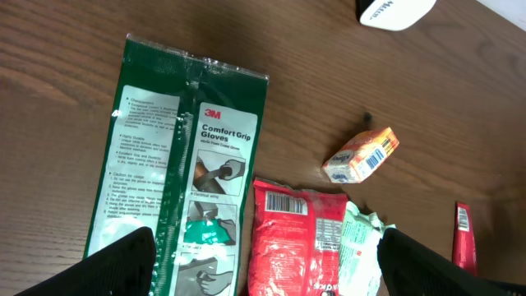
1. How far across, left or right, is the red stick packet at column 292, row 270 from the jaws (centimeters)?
right by 2.8
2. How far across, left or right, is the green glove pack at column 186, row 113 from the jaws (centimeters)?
left by 7.4
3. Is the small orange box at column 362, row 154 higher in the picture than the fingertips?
yes
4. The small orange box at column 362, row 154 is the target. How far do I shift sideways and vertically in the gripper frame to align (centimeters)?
right by 10.2; down by 5.6
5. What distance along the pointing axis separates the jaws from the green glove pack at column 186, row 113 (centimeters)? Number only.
17.1
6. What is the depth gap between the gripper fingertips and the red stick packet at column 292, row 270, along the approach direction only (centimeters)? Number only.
11.0
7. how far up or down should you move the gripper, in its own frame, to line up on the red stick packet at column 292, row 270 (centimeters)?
down by 14.8
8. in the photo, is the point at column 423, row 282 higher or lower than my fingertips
lower
